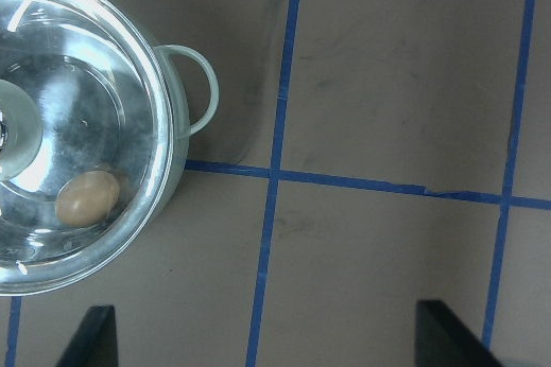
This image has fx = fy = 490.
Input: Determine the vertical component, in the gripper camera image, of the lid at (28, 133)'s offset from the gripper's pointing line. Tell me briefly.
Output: 4.3cm up in the tool frame.
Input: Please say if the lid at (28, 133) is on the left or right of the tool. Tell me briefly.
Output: Left, I think.
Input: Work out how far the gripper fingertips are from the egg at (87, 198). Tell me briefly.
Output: That's about 27.6cm.
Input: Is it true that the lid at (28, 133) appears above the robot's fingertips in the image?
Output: Yes.
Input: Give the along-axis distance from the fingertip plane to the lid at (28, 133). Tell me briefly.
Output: Something like 16.7cm.
